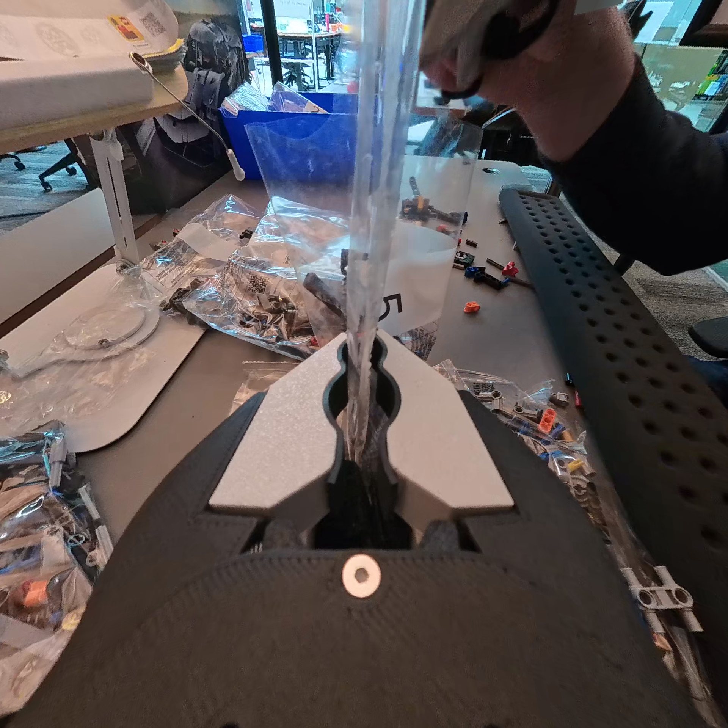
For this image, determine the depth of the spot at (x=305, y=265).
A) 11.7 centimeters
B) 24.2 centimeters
B)
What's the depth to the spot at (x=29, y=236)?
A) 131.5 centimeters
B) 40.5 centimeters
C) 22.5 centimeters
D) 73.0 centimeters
B)
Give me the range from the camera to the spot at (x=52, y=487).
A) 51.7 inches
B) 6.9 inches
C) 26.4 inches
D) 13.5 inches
B)
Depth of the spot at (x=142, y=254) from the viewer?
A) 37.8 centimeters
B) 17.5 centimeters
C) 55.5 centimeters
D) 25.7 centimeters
A)
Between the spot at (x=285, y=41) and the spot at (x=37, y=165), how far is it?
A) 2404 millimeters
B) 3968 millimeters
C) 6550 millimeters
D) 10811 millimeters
B)
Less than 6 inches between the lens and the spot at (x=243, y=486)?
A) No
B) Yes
B)
